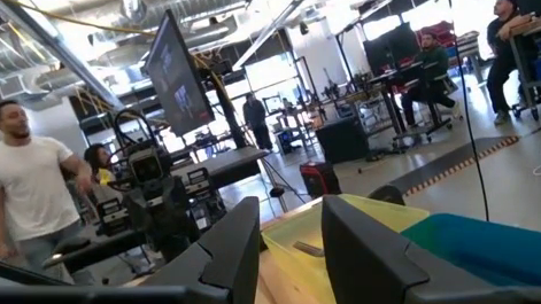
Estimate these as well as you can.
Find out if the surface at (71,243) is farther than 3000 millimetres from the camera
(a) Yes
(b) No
b
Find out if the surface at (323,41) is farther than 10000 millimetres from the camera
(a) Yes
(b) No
b
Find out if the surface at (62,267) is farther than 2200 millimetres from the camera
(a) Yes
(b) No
b
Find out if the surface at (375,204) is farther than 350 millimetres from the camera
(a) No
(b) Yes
b
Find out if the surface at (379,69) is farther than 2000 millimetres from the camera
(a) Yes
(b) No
a
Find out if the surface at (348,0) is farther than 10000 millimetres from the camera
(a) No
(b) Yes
a
